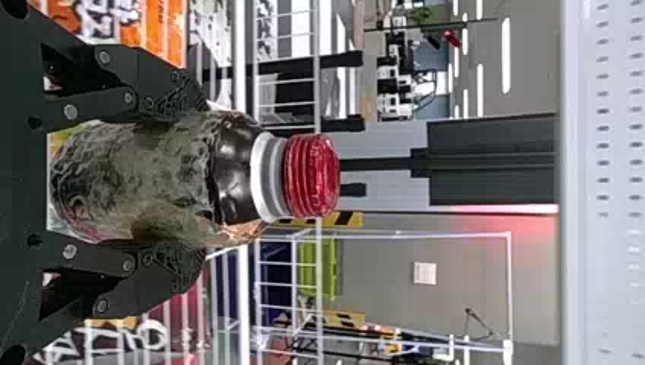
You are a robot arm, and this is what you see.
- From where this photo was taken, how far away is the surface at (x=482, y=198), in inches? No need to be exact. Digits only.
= 48
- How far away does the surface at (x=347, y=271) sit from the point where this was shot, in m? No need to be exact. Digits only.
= 2.03
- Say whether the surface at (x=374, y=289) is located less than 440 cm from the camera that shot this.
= Yes.
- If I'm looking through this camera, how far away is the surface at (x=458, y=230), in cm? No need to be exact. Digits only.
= 188
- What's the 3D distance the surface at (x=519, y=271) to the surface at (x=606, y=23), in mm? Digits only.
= 1817
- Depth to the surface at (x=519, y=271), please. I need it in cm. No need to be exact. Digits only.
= 179
